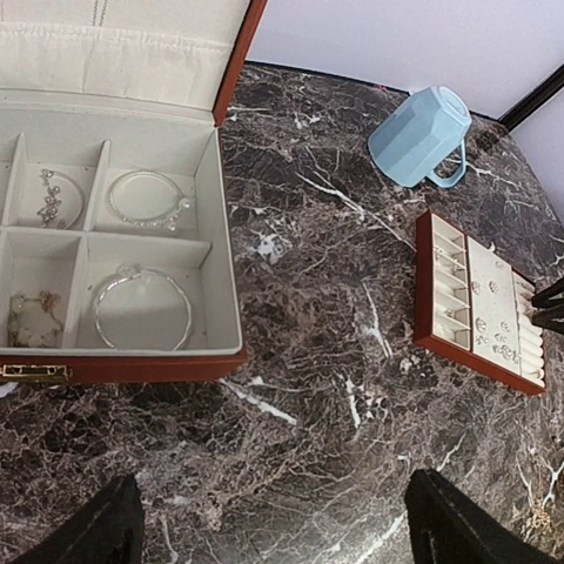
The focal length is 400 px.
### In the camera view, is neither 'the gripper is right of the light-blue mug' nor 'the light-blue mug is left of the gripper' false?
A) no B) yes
A

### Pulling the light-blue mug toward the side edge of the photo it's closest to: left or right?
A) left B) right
B

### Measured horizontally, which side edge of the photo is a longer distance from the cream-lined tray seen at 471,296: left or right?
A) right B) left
B

